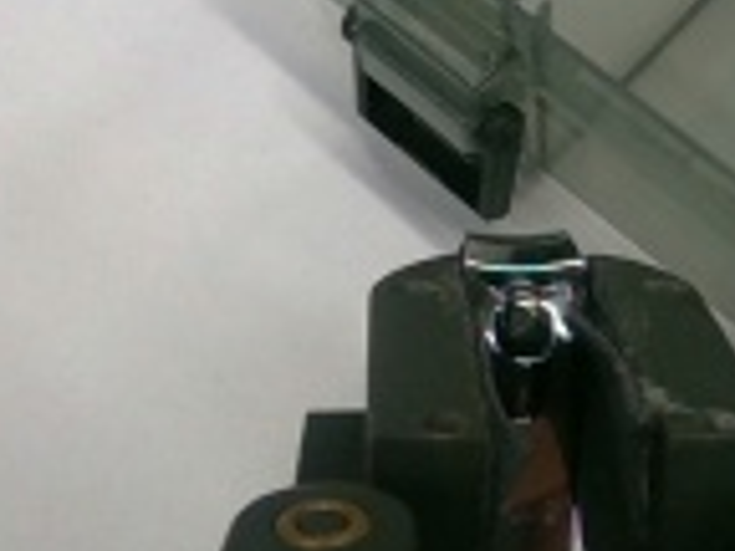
point (574,2) depth from viewpoint - 0.132 m
closest to lens, the small shiny metal nail clipper at (523,533) or point (63,79) - the small shiny metal nail clipper at (523,533)
real distance point (63,79) to the small shiny metal nail clipper at (523,533) - 0.118 m
farther from lens, point (390,150) or point (645,436) - point (390,150)
depth separation point (533,466) to point (507,28) - 0.031 m
point (706,211) distance from lens - 0.124 m
